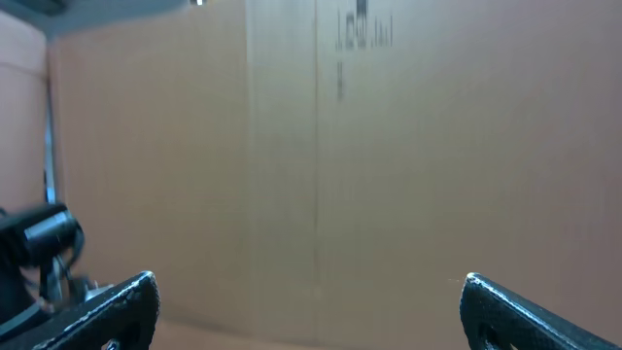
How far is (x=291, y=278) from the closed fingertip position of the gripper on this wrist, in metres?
0.607

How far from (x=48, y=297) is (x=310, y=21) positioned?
1.991 ft

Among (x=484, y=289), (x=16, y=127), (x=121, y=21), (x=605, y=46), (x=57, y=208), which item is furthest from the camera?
(x=16, y=127)

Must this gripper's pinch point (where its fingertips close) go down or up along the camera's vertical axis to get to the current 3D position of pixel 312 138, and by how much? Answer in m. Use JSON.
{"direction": "up", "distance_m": 0.106}

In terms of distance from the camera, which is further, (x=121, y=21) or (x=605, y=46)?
(x=121, y=21)

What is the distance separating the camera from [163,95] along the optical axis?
0.756m

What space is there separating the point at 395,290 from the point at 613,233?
363 millimetres

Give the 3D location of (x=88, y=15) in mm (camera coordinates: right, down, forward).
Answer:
(-610, -442, 869)

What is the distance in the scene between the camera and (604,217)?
503mm

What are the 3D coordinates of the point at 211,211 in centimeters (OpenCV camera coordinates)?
(-22.2, 8.7, 72.4)

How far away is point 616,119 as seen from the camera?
1.605 feet

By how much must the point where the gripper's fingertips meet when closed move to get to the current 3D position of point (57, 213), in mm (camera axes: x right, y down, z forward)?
(-304, 13, 285)

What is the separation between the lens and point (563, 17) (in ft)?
1.639

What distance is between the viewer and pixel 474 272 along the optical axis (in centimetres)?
56.6

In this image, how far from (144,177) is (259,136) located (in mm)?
339

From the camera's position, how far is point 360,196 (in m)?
0.621

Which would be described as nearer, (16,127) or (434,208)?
(434,208)

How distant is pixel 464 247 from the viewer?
57.0cm

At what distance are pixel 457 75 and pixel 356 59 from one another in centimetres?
18.5

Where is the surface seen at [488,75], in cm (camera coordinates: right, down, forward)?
(31.1, -17.0, 54.0)

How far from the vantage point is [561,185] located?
519 mm

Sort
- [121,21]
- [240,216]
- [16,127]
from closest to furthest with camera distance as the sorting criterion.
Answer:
[240,216] < [121,21] < [16,127]

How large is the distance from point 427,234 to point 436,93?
0.852ft

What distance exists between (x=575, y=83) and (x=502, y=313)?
23.74 inches

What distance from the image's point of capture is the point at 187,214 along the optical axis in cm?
74.7

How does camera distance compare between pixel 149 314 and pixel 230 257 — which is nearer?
pixel 149 314

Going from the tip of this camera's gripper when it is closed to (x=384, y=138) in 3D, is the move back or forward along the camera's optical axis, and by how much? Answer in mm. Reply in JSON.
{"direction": "forward", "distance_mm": 506}
